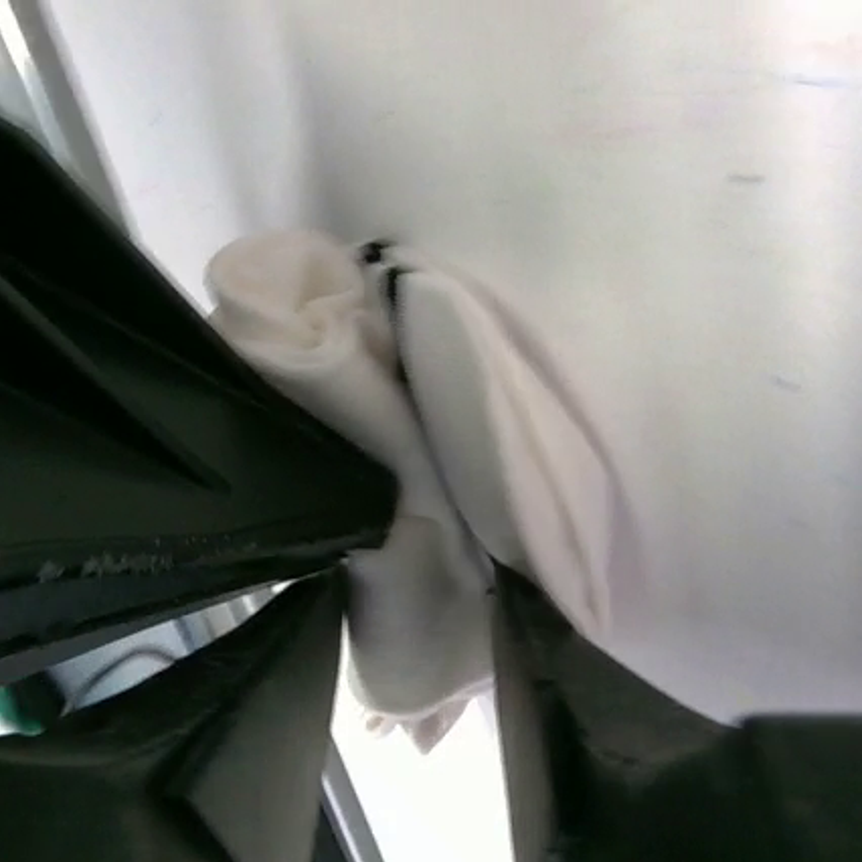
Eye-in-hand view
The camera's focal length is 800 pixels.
The bunched white sock at pixel (488, 413) is located 0.041 metres from the end effector's fingertips.
